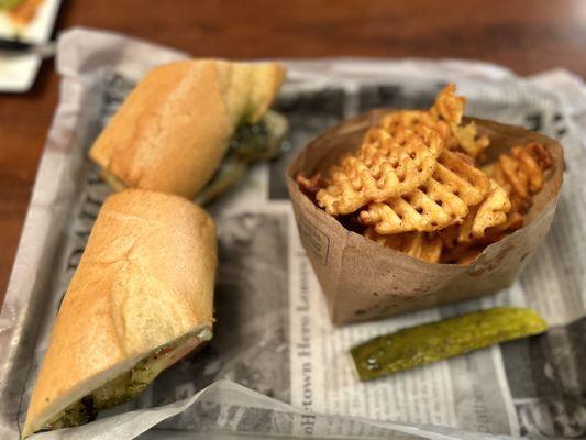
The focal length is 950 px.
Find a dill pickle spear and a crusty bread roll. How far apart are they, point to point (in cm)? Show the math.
Dill pickle spear: pixel (443, 340), depth ≈ 51.5 cm
Crusty bread roll: pixel (129, 297), depth ≈ 45.9 cm
Gap in the image plane ≈ 16.3 cm
Depth gap = 51.5 - 45.9 = 5.6 cm
Straight-line distance = √(gap in the image plane² + depth gap²) = √(16.3² + 5.6²) = 17.2 cm
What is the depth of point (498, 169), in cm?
51.6
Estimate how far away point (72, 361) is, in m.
0.441
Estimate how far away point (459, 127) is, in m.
0.509
